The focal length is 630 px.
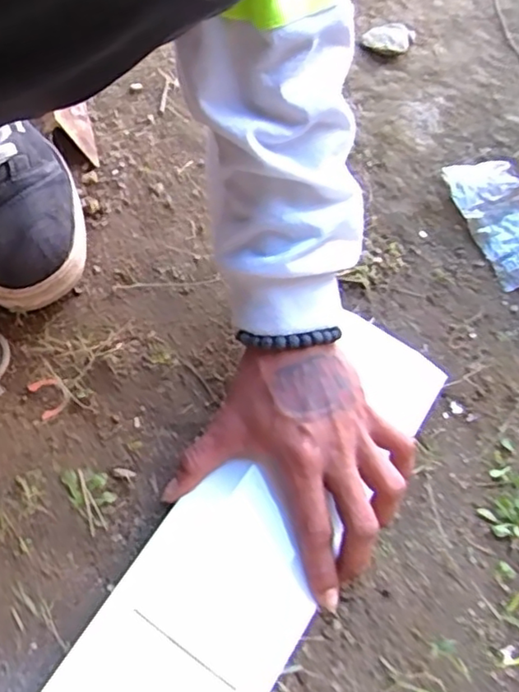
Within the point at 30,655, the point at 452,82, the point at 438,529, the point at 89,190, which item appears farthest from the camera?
the point at 452,82

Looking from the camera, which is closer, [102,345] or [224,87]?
[224,87]

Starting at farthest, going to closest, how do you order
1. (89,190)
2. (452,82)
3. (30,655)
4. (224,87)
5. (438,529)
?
(452,82)
(89,190)
(438,529)
(30,655)
(224,87)

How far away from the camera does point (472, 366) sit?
46.3cm

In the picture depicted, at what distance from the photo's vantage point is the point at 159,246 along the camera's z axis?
0.480 m

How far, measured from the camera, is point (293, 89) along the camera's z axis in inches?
12.45

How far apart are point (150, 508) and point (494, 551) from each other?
0.216m

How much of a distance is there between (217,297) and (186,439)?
0.110m

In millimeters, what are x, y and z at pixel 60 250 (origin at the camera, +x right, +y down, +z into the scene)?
(-139, -66, 426)

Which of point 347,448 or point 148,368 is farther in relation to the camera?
point 148,368

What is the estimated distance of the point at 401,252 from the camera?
0.495 meters

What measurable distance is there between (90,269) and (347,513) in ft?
0.830

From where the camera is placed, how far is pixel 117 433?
16.32 inches

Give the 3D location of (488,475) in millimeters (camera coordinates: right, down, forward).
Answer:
(149, 84, 432)

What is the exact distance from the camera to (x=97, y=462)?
1.333 ft

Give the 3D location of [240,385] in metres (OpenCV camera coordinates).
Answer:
(-0.012, 0.024, 0.386)

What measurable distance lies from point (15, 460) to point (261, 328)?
181mm

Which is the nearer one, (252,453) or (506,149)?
(252,453)

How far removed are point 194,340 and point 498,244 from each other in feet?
0.816

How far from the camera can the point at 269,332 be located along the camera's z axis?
0.377 m

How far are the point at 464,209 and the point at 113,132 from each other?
292 mm

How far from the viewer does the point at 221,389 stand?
0.437 meters

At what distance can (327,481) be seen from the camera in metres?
0.367
